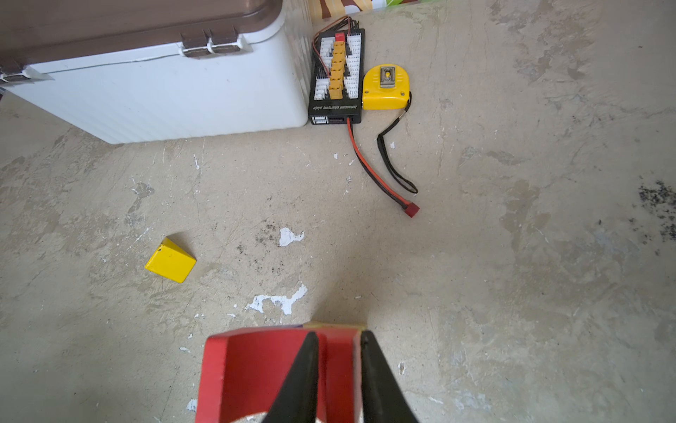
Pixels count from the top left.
In a vertically flipped version of this photo, is the brown lid on the right or left?
1) right
2) left
2
From the camera's view, which side of the gripper is the brown lid on, right or left?
1) left
2) right
1
Taking the yellow block seen at (170,262) as zero, is the gripper's sideways error toward the camera's right or left?
1) right
2) left
1
